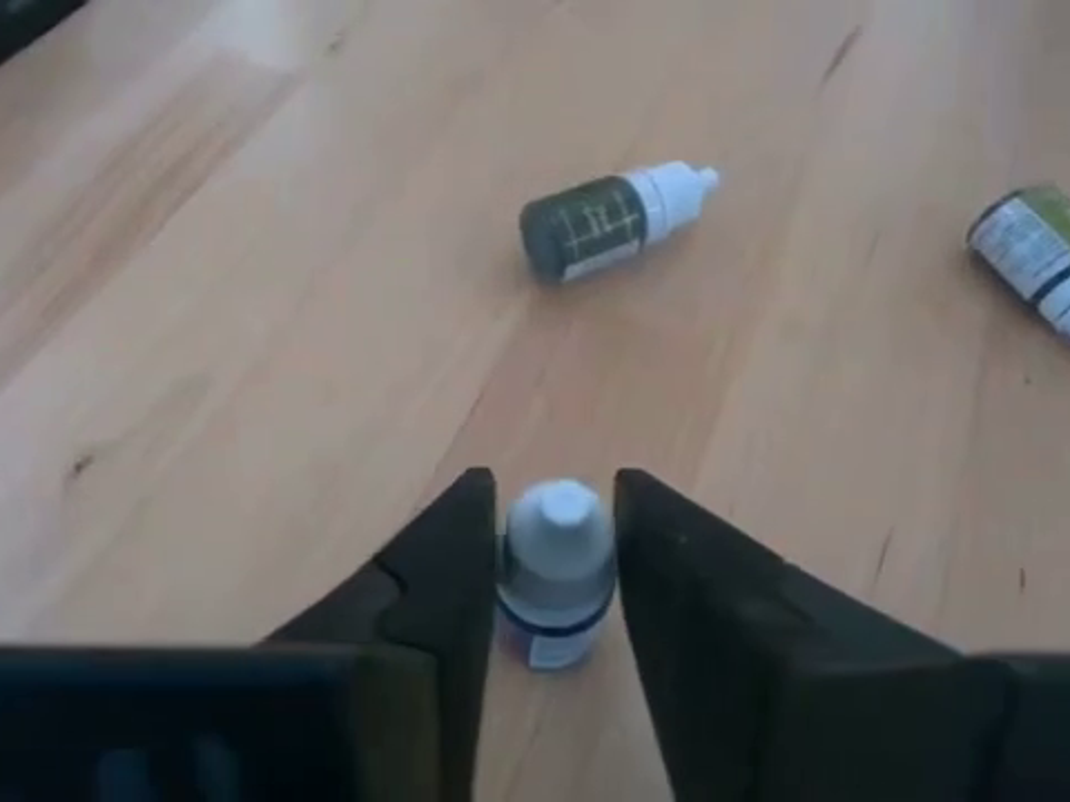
### Would an on-camera flash light the vial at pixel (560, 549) more strongly than the bottle at pixel (589, 226)?
yes

### A rangefinder aimed at the bottle at pixel (589, 226) accidentally measured the vial instead. Is the resulting reading for the bottle at pixel (589, 226) too low or too high?
too low

